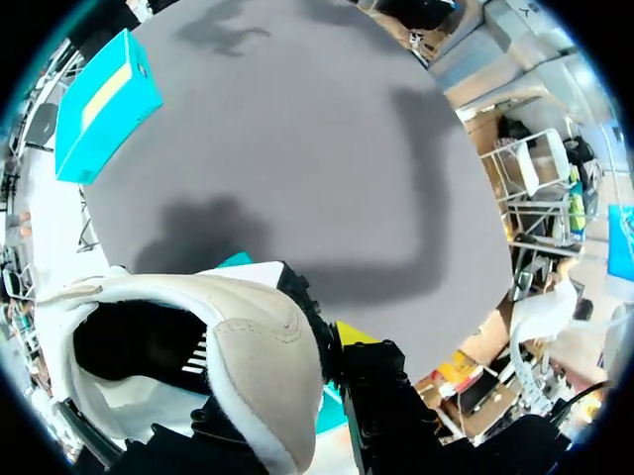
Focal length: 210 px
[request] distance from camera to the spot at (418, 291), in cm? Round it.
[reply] roughly 43 centimetres
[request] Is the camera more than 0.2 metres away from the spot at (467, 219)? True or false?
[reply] true
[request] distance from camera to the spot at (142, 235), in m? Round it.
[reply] roughly 0.34 metres
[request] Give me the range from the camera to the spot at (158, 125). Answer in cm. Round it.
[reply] roughly 31 centimetres
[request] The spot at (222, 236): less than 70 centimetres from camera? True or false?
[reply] true
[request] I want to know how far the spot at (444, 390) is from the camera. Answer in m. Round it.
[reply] roughly 1.17 metres
